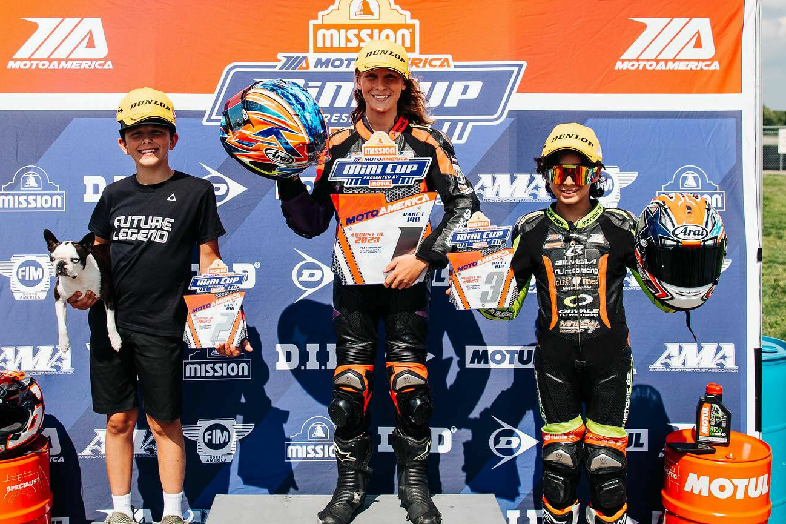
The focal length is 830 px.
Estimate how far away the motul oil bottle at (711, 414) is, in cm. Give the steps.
Opposite edges: (715, 383), (711, 446)
Actual size ~ 29.0 cm
Size in the image = sqrt((715 - 711)**2 + (446 - 383)**2) = 63 px
Distance = focal length * actual size / size in the image = 830 * 29.0 / 63 = 382.1 cm
